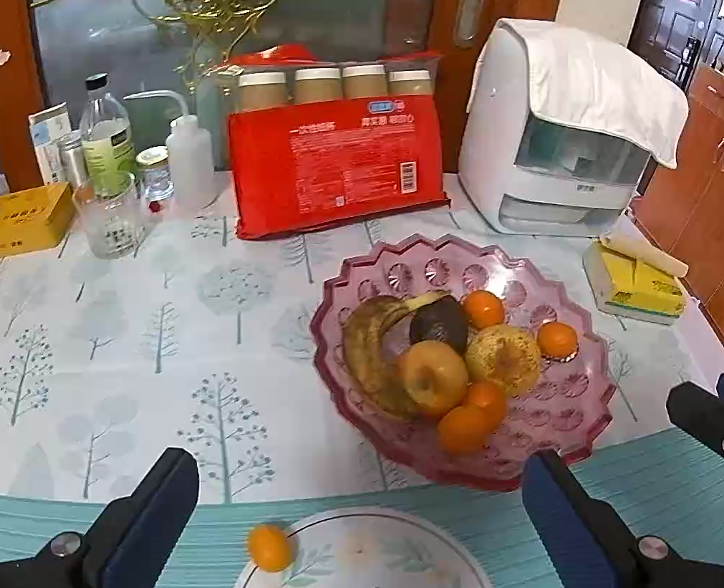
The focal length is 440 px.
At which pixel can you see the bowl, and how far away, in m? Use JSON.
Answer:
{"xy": [585, 423], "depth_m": 0.322}

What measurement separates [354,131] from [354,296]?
21.7 centimetres

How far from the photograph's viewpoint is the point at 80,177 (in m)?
0.529

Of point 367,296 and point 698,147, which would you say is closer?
point 367,296

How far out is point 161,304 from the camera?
0.444 metres

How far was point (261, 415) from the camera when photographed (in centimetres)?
36.6

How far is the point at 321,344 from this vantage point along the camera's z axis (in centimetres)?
34.3

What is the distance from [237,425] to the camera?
356 mm

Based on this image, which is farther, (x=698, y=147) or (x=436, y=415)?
(x=698, y=147)

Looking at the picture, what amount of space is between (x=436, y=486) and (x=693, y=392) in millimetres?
244

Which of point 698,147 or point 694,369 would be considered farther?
point 698,147

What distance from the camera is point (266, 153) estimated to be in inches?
18.59

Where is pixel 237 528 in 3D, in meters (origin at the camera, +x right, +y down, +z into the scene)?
(-0.095, 0.177, 0.291)

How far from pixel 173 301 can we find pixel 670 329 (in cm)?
64.3

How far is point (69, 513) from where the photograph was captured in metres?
0.270

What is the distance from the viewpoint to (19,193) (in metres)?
0.510

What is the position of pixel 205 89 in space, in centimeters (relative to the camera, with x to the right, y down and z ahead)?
(-23.2, -31.2, 58.3)

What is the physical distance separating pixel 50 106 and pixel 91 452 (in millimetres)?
552
